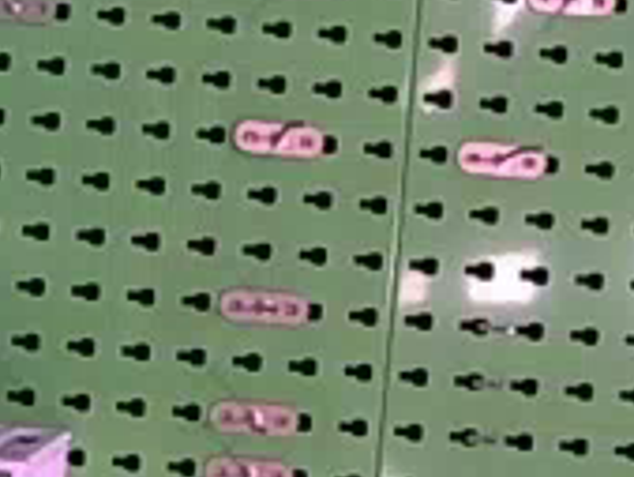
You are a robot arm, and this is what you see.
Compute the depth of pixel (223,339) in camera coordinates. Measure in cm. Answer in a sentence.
From the viewpoint of this photo, pixel (223,339) is 71.3 centimetres away.
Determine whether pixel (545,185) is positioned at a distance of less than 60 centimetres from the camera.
No.
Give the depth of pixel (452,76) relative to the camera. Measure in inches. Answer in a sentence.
Measured from the camera, pixel (452,76) is 29.5 inches away.
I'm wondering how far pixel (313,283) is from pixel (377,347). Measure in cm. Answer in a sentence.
The actual distance between pixel (377,347) and pixel (313,283) is close to 8.0 centimetres.
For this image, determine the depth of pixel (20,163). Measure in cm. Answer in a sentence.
Measured from the camera, pixel (20,163) is 70.9 centimetres away.
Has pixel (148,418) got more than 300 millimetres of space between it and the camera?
Yes.
